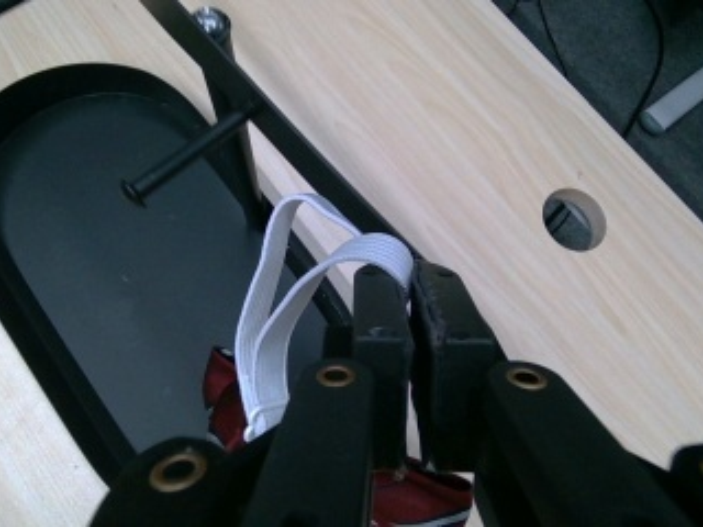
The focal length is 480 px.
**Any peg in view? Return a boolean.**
True

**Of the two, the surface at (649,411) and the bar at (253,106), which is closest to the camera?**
The bar at (253,106).

